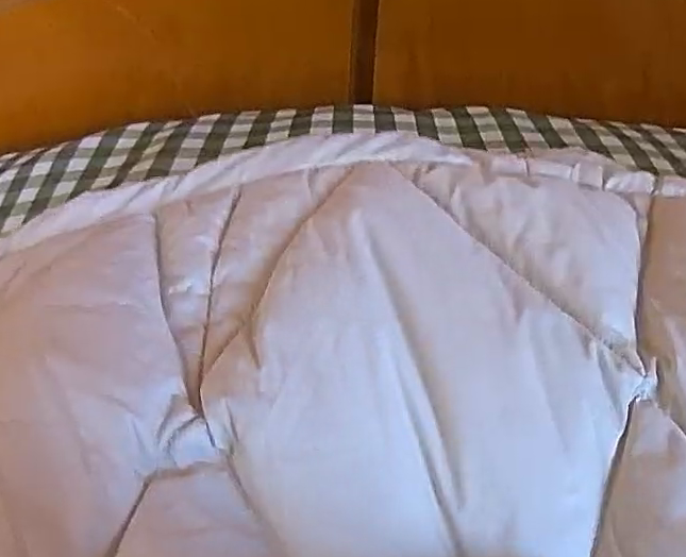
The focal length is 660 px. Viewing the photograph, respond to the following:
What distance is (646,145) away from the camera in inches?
18.42

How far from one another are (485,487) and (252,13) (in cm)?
47.3

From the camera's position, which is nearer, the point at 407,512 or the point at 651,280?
the point at 407,512

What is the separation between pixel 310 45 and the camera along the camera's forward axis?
1.716 ft

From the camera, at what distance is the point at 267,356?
0.160 m

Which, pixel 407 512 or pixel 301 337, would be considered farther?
pixel 301 337

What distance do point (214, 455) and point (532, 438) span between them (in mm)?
73

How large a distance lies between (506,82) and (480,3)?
0.251ft

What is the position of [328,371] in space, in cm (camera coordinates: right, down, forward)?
(-0.3, 2.1, 15.3)

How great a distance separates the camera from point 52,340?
17.8 cm

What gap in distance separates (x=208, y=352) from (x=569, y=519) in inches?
3.90

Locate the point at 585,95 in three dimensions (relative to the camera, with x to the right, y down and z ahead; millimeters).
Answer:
(201, -172, 545)

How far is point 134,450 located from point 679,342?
14.4 centimetres

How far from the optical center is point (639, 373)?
6.02 inches

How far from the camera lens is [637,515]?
122 millimetres

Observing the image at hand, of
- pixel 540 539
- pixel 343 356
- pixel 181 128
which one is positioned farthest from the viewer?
pixel 181 128

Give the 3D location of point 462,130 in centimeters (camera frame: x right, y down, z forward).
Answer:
(8.1, -11.1, 47.2)

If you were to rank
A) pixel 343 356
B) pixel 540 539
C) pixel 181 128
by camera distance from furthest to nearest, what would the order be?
pixel 181 128
pixel 343 356
pixel 540 539

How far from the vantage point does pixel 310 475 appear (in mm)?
136

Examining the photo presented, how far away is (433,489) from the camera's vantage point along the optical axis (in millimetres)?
129

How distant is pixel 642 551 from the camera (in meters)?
0.116
